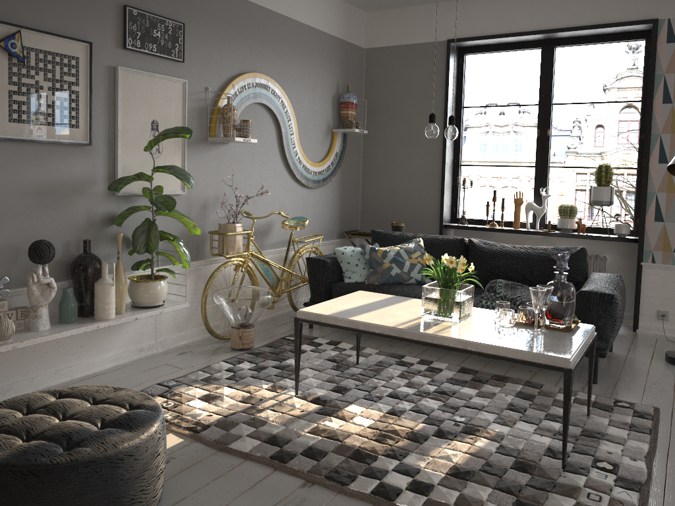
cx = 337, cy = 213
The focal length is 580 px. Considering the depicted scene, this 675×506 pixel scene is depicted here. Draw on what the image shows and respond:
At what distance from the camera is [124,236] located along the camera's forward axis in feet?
12.3

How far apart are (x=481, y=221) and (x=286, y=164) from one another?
2.09 metres

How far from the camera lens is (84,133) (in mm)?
3441

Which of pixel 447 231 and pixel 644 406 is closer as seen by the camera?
pixel 644 406

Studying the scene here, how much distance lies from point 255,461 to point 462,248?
2.68 meters

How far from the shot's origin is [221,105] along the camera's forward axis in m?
4.40

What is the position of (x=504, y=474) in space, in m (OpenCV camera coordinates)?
(0.71, 1.11, 2.47)

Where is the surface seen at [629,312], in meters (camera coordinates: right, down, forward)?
(2.65, 0.90, 5.28)

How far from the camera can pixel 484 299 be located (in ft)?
13.3

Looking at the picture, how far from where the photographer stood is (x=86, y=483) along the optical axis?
1.86 m

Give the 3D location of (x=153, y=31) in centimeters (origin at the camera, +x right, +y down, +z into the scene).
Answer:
(-121, -120, 383)

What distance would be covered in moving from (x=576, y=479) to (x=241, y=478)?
139cm

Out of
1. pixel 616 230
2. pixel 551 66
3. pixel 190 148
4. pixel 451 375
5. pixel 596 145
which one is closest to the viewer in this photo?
pixel 451 375

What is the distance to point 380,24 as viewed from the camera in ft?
20.2

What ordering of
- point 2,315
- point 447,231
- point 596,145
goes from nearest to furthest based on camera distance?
point 2,315
point 447,231
point 596,145

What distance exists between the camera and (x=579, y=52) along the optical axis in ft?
111

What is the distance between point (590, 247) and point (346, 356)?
110 inches

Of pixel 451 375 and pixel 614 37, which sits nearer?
pixel 451 375

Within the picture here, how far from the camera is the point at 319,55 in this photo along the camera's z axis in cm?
554

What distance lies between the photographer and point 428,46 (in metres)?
5.89

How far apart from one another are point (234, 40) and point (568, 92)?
110 ft

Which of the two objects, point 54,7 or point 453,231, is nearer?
point 54,7

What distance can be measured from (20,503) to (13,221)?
176 centimetres
